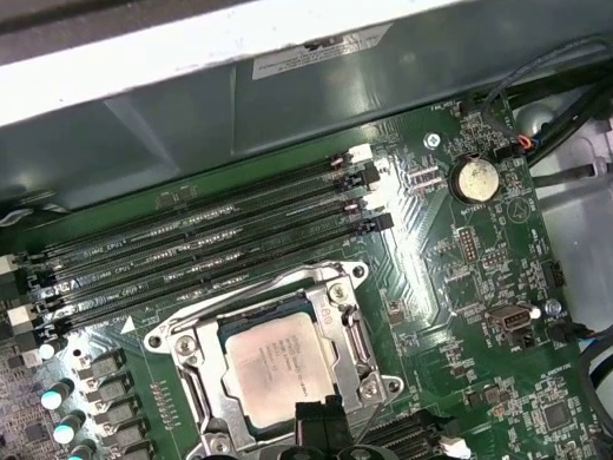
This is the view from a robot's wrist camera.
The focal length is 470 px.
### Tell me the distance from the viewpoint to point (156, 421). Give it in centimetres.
19.8 cm.

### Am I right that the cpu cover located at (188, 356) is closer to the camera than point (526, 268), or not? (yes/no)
Yes.

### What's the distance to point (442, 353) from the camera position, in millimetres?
220 mm.

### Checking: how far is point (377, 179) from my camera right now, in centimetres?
19.9 cm.

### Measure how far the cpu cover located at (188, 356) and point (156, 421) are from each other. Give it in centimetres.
3.3 cm.

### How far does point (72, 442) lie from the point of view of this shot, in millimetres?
191 mm.

